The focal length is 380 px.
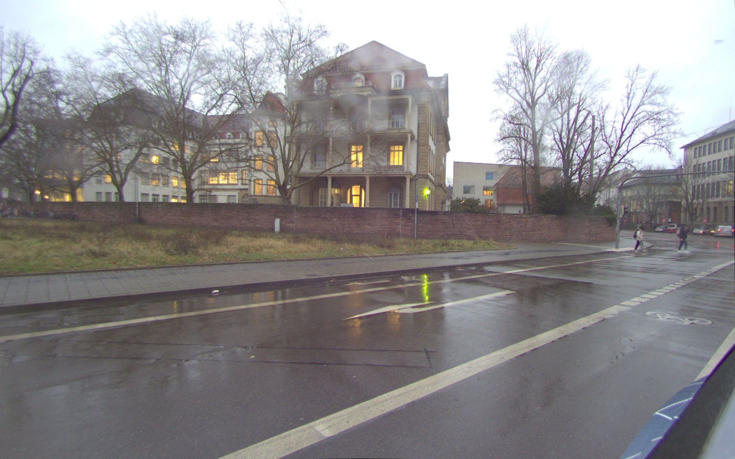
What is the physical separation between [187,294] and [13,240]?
9959mm

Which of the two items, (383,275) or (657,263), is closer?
(383,275)

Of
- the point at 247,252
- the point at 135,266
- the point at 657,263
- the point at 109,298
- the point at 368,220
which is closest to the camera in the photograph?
the point at 109,298

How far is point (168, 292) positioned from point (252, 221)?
89.3ft

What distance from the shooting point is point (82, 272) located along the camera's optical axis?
8.95 meters

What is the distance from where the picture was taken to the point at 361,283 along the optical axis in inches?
382

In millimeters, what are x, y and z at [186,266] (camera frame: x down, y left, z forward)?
(1099, 4839, 10451)

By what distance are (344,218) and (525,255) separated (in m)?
16.6

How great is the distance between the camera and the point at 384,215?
101 feet

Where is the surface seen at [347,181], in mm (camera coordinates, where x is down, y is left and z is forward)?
(-4960, 1863, 45030)

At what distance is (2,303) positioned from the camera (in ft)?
20.3

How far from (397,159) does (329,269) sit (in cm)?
3889

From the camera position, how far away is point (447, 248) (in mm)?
18792

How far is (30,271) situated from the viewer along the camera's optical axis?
28.2ft

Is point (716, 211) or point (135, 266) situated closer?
point (135, 266)

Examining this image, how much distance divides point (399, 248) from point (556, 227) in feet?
68.2

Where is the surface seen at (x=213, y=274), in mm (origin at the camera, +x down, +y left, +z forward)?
(1190, 3743, 9500)

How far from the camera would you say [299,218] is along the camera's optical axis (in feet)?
108

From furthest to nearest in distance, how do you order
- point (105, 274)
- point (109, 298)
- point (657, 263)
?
point (657, 263), point (105, 274), point (109, 298)

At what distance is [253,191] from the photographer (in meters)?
69.6

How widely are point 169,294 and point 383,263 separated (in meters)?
7.01

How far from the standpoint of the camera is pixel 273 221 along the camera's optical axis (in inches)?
1320
